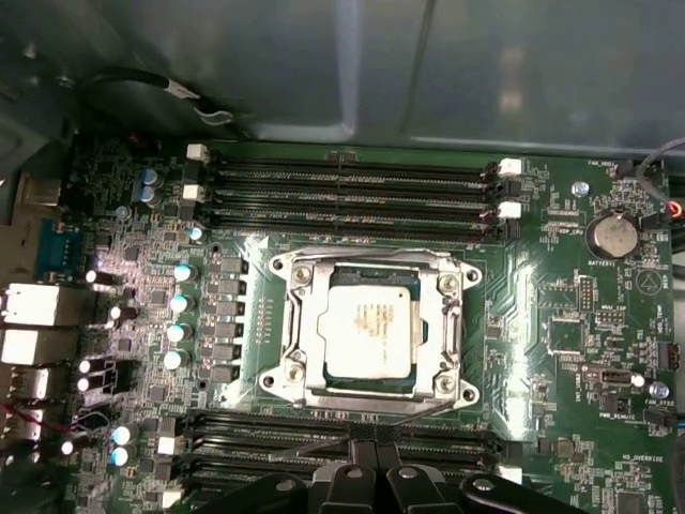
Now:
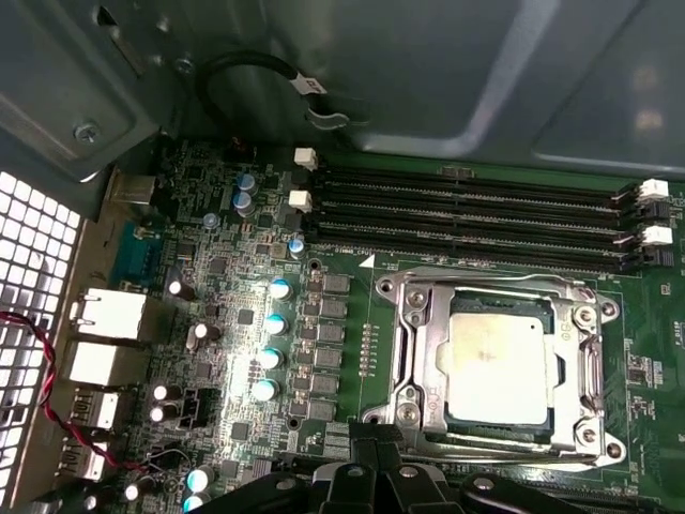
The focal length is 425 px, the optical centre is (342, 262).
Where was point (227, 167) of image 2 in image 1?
[135, 162]
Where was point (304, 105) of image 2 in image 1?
[189, 105]
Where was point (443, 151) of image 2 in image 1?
[328, 137]
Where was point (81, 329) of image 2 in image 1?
[6, 319]
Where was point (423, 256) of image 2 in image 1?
[311, 236]
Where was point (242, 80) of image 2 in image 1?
[125, 88]
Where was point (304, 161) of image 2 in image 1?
[195, 156]
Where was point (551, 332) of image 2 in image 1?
[418, 299]
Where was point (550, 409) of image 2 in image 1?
[414, 364]
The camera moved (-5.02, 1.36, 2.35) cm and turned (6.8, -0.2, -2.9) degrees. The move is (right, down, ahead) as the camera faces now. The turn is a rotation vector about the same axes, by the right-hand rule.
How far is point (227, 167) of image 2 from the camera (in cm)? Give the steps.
Match in image 1: (135, 162)
Lens distortion: small
Corrected for the turn = (135, 162) rotated by (-6.8, 0.2, 2.9) degrees = (145, 204)
Parallax in x = 145 - 227 = -82 px
Pixels from centre = 145 - 342 = -197 px
Depth = (focal length · move right - pixels from centre · move ahead) / parallax = (425 · (-5.02) - (-197) · 2.35) / (-82) = (-2133.5 - (-462.95)) / (-82) = -1670.55 / (-82) = 20.4 cm
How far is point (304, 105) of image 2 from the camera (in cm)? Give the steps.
Match in image 1: (189, 105)
Lens distortion: small
Corrected for the turn = (189, 105) rotated by (-6.8, 0.2, 2.9) degrees = (203, 153)
Parallax in x = 203 - 304 = -101 px
Pixels from centre = 203 - 342 = -139 px
Depth = (focal length · move right - pixels from centre · move ahead) / parallax = (425 · (-5.02) - (-139) · 2.35) / (-101) = (-2133.5 - (-326.65)) / (-101) = -1806.85 / (-101) = 17.9 cm
